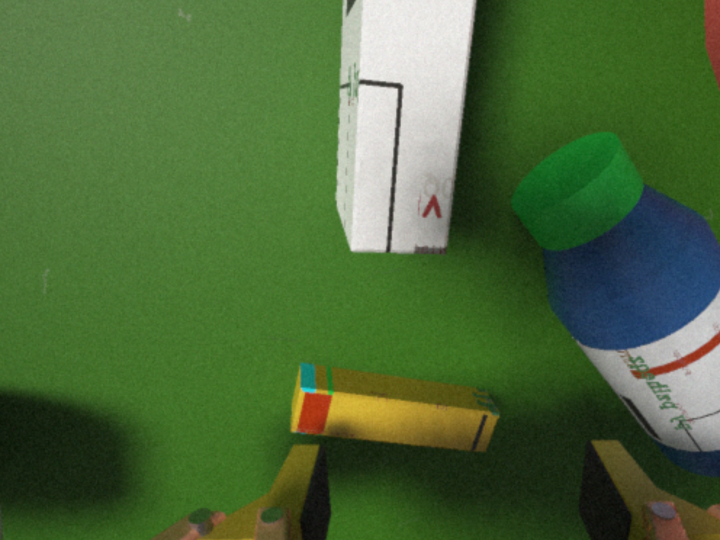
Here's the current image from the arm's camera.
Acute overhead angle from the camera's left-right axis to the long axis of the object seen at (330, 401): 13°
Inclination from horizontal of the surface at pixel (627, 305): 36°
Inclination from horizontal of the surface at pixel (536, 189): 90°
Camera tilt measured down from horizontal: 71°
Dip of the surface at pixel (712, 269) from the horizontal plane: 30°
